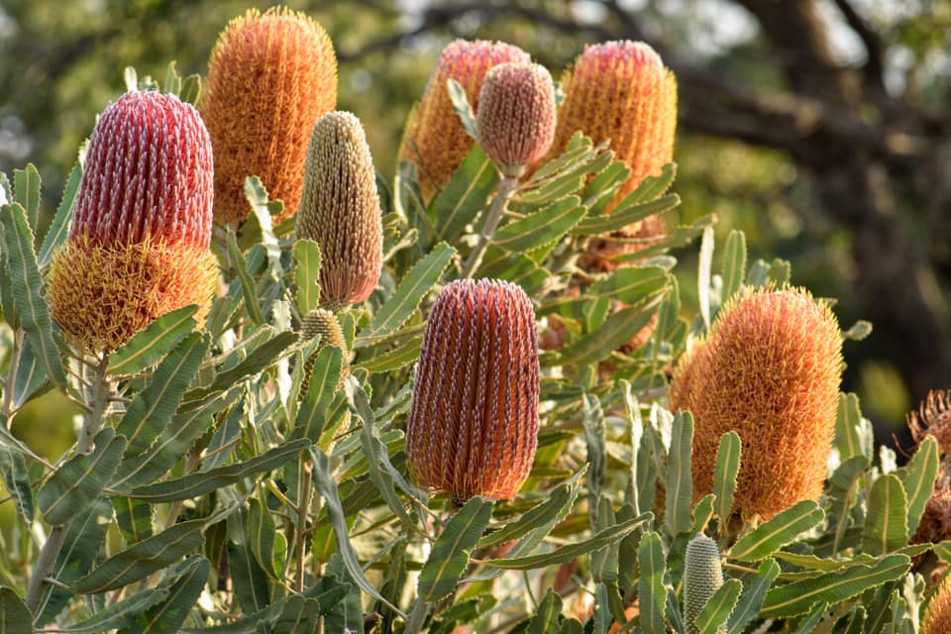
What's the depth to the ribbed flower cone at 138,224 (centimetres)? 85.4 cm
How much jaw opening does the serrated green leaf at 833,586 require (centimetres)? 1.6 cm
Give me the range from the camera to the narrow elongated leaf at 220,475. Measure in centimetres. 85.0 cm
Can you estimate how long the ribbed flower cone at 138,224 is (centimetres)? 12.2 cm
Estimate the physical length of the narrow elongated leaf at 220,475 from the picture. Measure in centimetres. 8.5 cm
